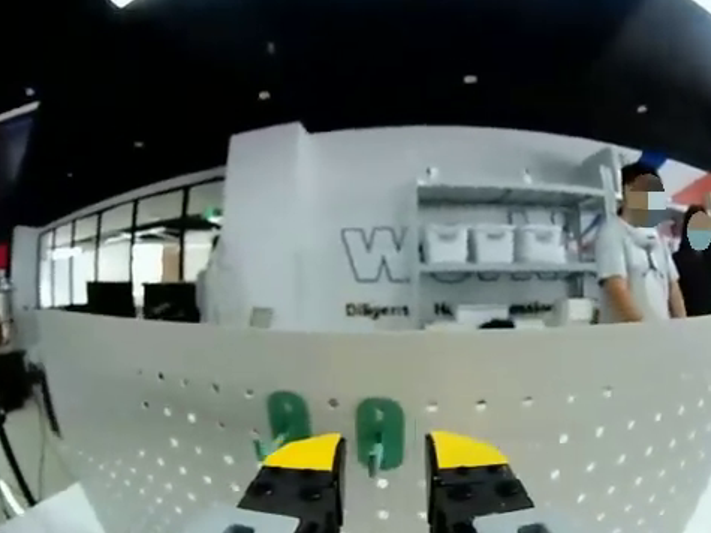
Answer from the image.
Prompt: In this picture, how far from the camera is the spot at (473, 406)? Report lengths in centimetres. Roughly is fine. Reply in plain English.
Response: I'd say 14 cm.

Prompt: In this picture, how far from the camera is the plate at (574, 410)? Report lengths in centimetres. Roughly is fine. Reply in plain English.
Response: I'd say 13 cm.

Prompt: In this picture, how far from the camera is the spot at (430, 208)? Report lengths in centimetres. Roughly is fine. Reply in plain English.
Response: I'd say 252 cm.

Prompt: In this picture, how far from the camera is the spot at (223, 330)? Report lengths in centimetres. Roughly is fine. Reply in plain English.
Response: I'd say 17 cm.

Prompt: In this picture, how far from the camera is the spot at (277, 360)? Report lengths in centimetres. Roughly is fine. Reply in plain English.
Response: I'd say 16 cm.

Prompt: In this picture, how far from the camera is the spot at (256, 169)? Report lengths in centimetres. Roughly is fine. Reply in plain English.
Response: I'd say 267 cm.

